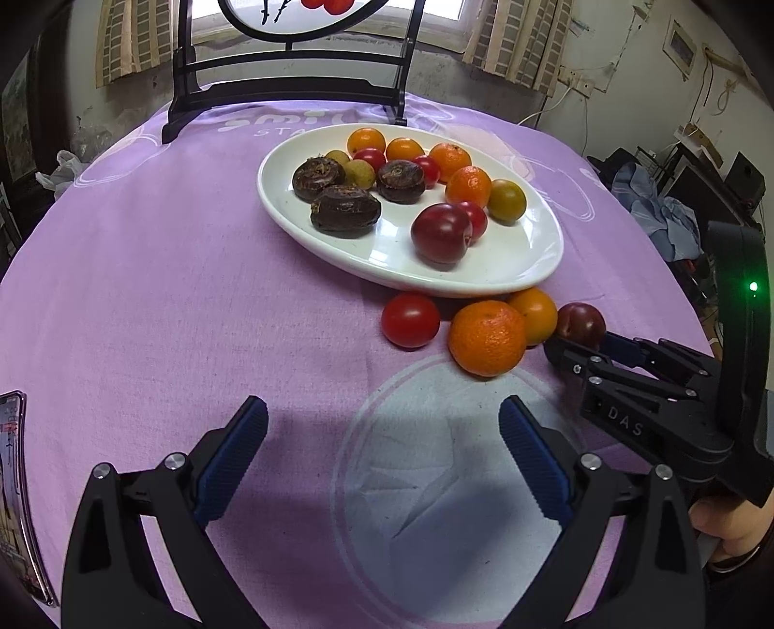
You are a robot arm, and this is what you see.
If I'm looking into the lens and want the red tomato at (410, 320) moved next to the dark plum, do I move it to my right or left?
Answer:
Left
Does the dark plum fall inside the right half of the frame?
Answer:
Yes
